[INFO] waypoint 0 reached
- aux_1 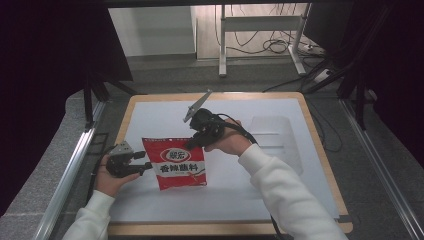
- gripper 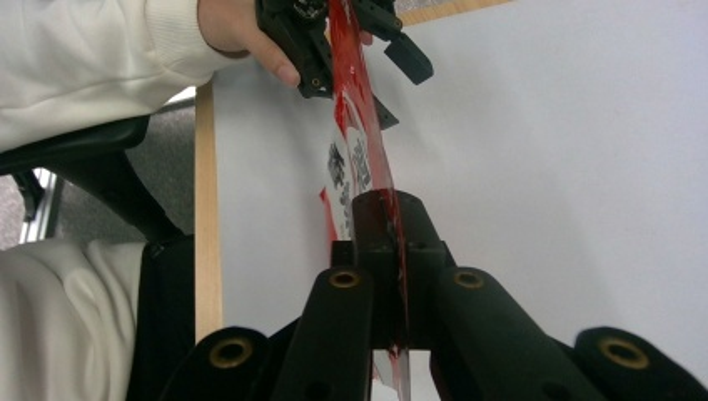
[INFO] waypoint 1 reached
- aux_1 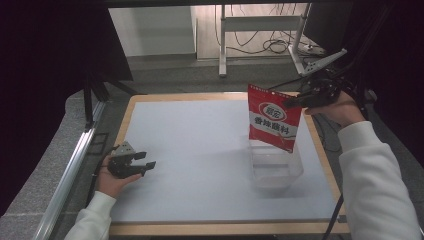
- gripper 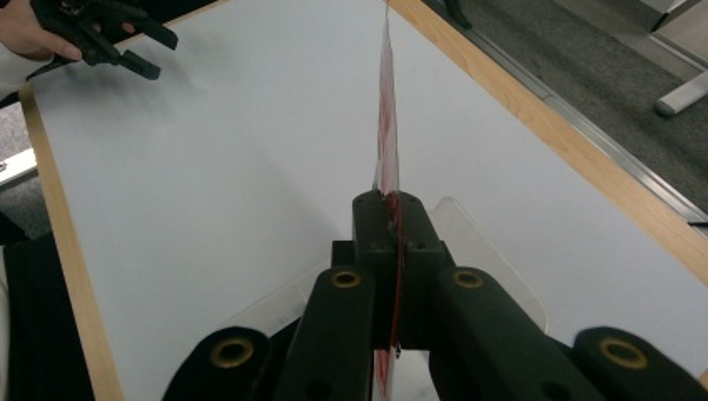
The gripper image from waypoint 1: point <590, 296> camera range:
34.7 centimetres
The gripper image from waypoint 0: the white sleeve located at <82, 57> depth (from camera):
31.0 centimetres
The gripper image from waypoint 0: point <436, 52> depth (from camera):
36.1 centimetres
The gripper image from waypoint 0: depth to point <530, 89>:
33.2 centimetres
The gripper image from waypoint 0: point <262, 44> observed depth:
26.4 centimetres
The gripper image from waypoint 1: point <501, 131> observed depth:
43.5 centimetres
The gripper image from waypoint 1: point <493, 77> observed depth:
49.8 centimetres
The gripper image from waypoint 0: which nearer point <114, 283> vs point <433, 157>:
point <433, 157>
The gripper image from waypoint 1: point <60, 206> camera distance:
42.1 centimetres
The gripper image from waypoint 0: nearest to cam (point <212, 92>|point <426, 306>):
point <426, 306>
